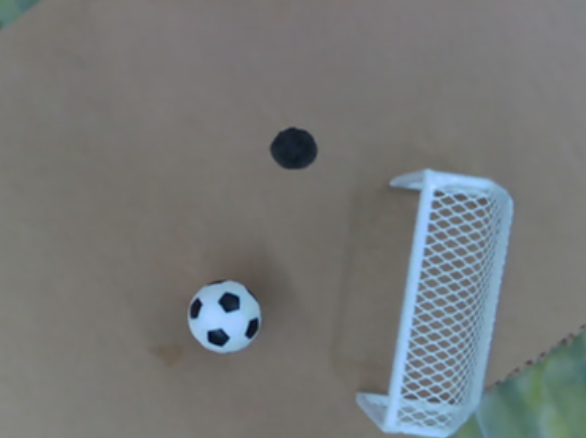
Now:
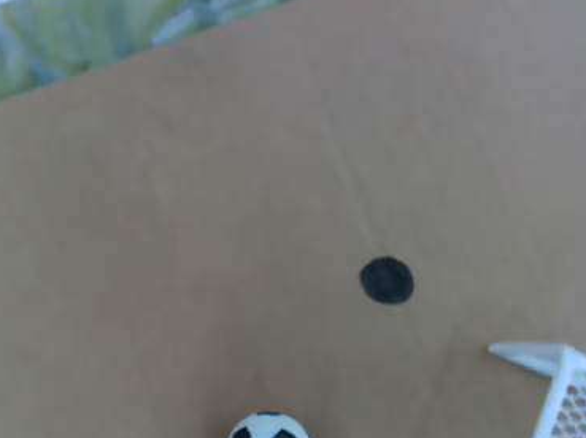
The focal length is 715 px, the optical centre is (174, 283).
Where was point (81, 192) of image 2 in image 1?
[23, 138]
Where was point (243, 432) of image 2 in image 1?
[197, 302]
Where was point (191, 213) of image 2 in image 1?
[118, 132]
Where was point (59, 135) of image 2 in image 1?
out of view
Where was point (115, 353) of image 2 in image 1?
[85, 264]
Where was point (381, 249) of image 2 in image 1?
[285, 123]
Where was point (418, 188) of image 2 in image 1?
[304, 61]
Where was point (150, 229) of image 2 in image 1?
[87, 155]
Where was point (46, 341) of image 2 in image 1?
[28, 268]
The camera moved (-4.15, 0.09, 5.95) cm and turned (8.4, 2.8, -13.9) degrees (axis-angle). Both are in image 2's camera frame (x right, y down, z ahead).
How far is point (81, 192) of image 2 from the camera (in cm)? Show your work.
Match in image 1: (23, 138)
Lens distortion: small
Corrected for the turn = (23, 138) rotated by (-8.4, -2.8, 13.9) degrees = (17, 207)
Shift in x = 17 − 81 = -64 px
Pixels from centre = 17 − 174 = -157 px
Depth = (focal length × move right − pixels from centre × move ahead) / shift = (715 × (-4.15) − (-157) × 5.95) / (-64) = (-2967.25 − (-934.15)) / (-64) = -2033.1 / (-64) = 31.8 cm
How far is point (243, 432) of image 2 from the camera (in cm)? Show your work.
Match in image 1: (197, 302)
Lens distortion: small
Corrected for the turn = (197, 302) rotated by (-8.4, -2.8, 13.9) degrees = (144, 408)
Shift in x = 144 − 243 = -99 px
Pixels from centre = 144 − 174 = -30 px
Depth = (focal length × move right − pixels from centre × move ahead) / shift = (715 × (-4.15) − (-30) × 5.95) / (-99) = (-2967.25 − (-178.5)) / (-99) = -2788.75 / (-99) = 28.2 cm
